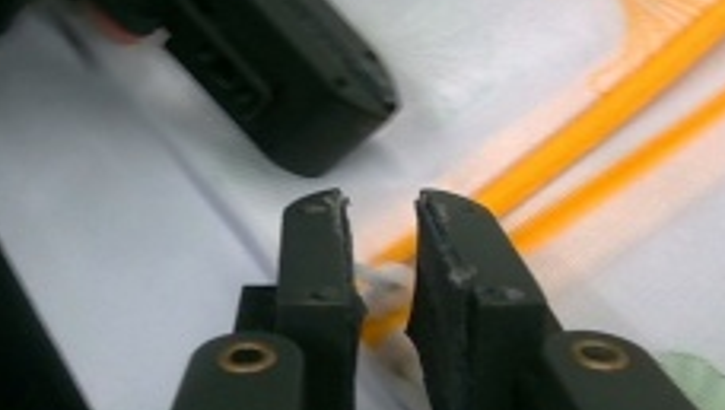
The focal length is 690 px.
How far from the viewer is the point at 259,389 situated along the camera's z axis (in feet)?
0.208

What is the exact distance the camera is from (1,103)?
0.534ft

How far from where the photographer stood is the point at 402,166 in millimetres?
140

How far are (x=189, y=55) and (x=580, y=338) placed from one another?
84mm

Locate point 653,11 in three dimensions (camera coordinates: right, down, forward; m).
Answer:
(0.062, -0.041, 0.150)

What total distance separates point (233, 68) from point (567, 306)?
7.1 centimetres

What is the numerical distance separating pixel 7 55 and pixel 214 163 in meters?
0.070

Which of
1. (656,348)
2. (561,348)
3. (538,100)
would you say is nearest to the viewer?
(561,348)

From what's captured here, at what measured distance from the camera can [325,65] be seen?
121mm

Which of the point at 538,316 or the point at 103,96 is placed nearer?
the point at 538,316

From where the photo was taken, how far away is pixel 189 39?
0.397ft

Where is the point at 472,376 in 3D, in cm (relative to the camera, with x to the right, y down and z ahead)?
(1.2, 1.9, 7.5)

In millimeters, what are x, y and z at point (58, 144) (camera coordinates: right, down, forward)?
(-68, -14, 154)

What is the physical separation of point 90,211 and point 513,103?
0.091 metres

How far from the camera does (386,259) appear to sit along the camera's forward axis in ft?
0.381

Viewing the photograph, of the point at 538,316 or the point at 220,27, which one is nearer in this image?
the point at 538,316

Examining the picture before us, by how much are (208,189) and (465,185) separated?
5.2 centimetres

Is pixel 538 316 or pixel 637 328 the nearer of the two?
pixel 538 316

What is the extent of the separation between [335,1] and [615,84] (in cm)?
6.6

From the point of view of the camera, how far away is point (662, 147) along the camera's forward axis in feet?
0.440

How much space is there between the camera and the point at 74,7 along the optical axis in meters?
0.175

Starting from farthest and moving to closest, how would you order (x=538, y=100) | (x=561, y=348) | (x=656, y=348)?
(x=538, y=100), (x=656, y=348), (x=561, y=348)

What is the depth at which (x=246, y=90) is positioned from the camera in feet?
0.406
